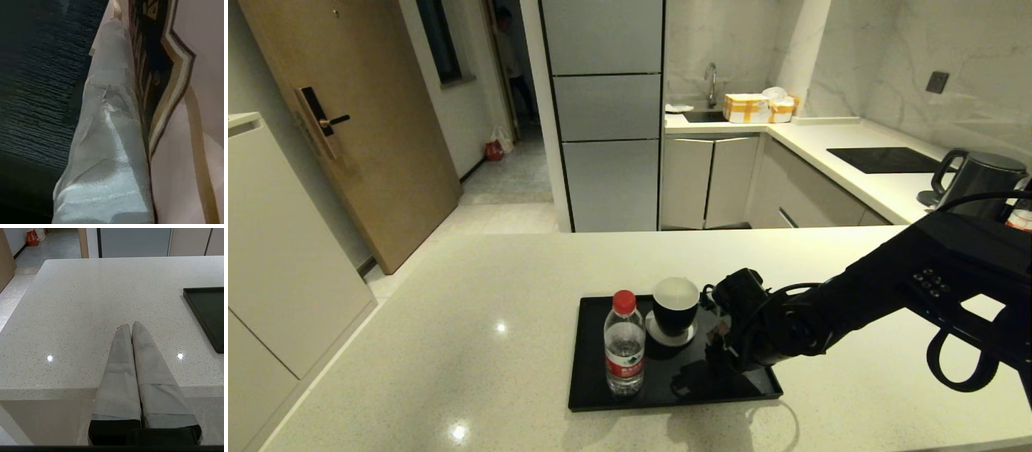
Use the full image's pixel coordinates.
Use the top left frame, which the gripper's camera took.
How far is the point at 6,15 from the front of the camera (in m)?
0.12

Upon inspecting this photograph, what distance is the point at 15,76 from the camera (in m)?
0.12

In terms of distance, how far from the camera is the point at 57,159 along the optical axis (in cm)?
13.3

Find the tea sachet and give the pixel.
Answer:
(217,97)

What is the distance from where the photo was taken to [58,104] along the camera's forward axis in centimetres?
12.5

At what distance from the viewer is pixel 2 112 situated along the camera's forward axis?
0.415 ft

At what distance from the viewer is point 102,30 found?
0.12 meters

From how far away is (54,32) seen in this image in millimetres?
117

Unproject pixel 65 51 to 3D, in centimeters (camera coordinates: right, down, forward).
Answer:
(-1.4, -1.8, 11.9)

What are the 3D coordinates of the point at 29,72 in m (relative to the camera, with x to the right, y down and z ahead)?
(-0.025, -0.012, 0.121)

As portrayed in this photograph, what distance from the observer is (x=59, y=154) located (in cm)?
13.2
